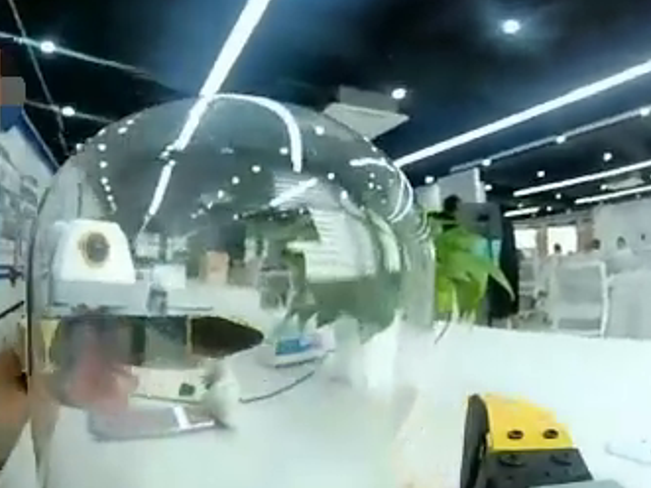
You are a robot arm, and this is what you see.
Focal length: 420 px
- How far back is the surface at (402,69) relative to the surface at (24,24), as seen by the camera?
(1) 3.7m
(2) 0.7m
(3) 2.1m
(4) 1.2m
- 4
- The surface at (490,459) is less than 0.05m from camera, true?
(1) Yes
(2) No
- 2
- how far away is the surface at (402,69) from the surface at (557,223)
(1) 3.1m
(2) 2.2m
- 1
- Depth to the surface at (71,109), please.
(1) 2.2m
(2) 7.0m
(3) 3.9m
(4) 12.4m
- 3
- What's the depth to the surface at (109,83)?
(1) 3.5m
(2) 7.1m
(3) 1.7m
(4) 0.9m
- 1
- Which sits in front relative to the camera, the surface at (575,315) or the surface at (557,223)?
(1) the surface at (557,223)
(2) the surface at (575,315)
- 2
